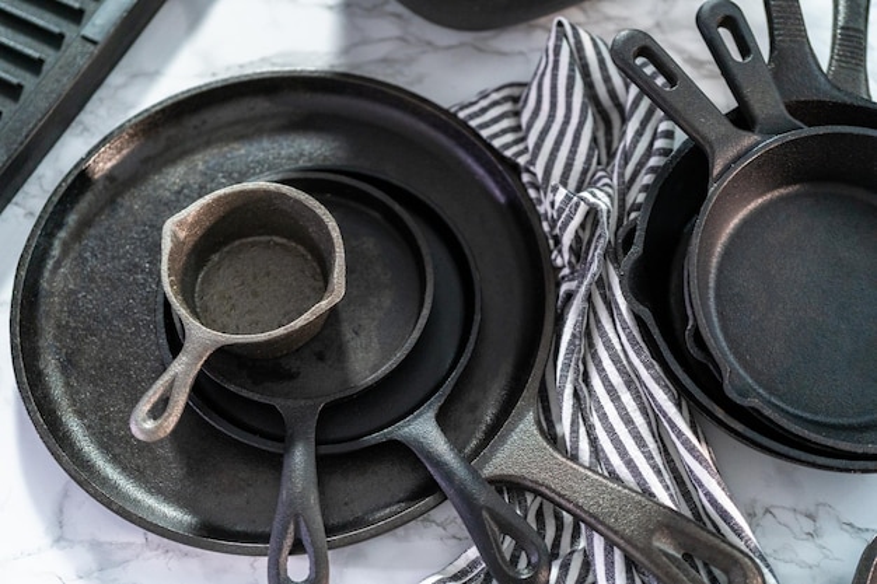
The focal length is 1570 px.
3D distance between the pan handle at pixel (681, 100) and the spot at (568, 388) ... 7.4 inches
the spot at (568, 388) z distance from camera ... 38.2 inches
the spot at (72, 150) range from camera ... 41.1 inches
d(the spot at (275, 244), the spot at (338, 436)) ... 5.1 inches
depth to the pan handle at pixel (681, 100) ... 36.9 inches
